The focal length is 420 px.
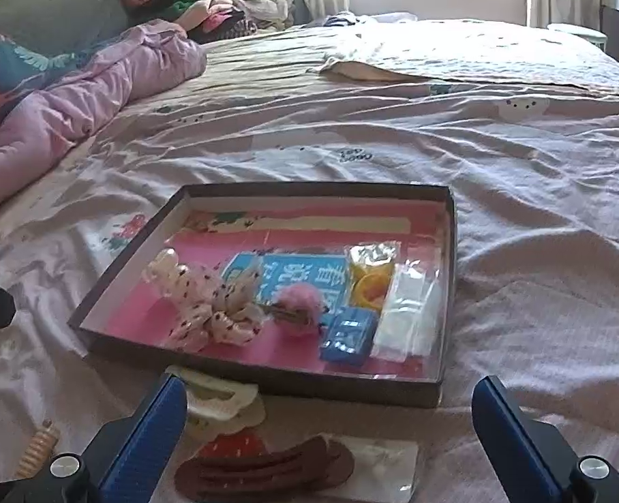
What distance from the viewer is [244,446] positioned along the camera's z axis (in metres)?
0.24

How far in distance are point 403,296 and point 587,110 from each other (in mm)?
548

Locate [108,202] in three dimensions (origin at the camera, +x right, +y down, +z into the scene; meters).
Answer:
(-0.288, -0.073, 0.551)

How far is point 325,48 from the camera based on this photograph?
49.86 inches

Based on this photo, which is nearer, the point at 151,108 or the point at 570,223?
the point at 570,223

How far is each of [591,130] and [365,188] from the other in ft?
1.31

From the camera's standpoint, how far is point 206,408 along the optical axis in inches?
9.84

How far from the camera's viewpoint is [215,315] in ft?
1.02

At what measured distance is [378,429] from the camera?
9.40 inches

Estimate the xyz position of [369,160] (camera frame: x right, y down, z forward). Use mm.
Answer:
(77, -117, 526)

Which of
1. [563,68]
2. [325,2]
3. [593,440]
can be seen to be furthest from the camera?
[325,2]

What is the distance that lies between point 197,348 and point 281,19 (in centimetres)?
240.5

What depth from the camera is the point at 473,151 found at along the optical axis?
1.646 feet

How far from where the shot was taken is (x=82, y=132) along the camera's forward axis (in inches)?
34.97

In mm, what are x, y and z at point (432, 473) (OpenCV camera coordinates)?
(70, 128, 210)

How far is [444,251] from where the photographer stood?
360mm

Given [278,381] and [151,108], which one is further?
[151,108]

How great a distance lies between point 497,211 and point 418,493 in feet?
0.95

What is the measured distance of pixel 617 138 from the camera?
1.600ft

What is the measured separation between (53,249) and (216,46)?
1.52 metres

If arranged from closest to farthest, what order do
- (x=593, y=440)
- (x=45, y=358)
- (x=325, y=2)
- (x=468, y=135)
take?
1. (x=593, y=440)
2. (x=45, y=358)
3. (x=468, y=135)
4. (x=325, y=2)

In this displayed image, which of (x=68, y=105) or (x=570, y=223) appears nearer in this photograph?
(x=570, y=223)

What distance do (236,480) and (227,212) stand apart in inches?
12.53
